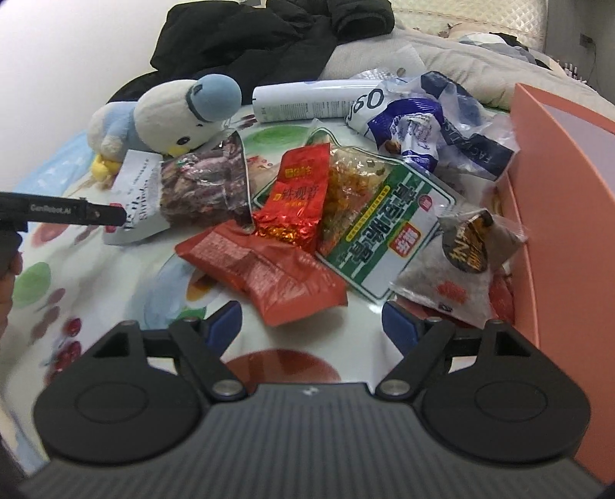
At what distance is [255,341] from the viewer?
17.2cm

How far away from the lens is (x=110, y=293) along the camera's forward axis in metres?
0.203

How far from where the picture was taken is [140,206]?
0.768 feet

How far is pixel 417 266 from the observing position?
17.7 centimetres

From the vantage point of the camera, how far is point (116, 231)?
240 mm

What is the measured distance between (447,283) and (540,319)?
6.6 centimetres

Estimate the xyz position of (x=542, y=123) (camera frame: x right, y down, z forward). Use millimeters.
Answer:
(172, -86, 148)

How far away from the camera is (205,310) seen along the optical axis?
190 millimetres

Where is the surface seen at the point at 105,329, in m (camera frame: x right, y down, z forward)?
(-0.165, 0.074, 0.174)

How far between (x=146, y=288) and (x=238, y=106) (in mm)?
240

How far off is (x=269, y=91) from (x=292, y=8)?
1.257ft

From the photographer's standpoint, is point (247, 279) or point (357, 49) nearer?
point (247, 279)

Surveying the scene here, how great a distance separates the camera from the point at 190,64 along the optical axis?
1.533 ft

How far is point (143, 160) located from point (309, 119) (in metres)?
0.243

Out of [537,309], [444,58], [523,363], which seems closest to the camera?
[523,363]

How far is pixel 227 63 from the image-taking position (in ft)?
1.542

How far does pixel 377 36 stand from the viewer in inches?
19.20

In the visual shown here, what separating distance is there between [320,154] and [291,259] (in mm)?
82

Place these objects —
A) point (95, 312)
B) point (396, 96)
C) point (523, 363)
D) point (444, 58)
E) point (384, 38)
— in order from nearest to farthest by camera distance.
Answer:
point (523, 363) → point (95, 312) → point (396, 96) → point (444, 58) → point (384, 38)

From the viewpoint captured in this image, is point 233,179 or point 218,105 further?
point 218,105

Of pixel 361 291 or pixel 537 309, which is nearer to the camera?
pixel 537 309

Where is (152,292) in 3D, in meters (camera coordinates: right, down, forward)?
(-0.130, 0.045, 0.203)

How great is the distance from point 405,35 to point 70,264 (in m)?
0.743
